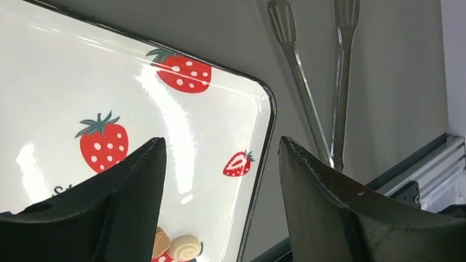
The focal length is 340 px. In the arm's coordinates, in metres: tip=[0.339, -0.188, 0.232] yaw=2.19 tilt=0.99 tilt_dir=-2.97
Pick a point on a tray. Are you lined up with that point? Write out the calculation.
Tray: at (68, 67)
Where the gripper would land if lowered straight down: (106, 119)
Offset right in the picture ~ -0.034 m
Offset up in the picture ~ 0.049 m
Picture right, in the arm's axes = (cos(yaw), sin(yaw)) = (cos(2.19), sin(2.19)) = (-0.580, 0.814)
Picture up, in the arm's axes = (-sin(yaw), cos(yaw)) = (-0.814, -0.580)
Move = offset right * picture right + offset up * picture up = -0.034 * (-0.580, 0.814) + 0.049 * (-0.814, -0.580) = (-0.020, -0.056) m
Goal = tip + move = (0.339, -0.188) + (-0.020, -0.056) = (0.319, -0.244) m
Distance to move = sqrt((-0.020)**2 + (-0.056)**2) = 0.059 m
Lined up (within 0.02 m)? 0.059 >= 0.02, so no
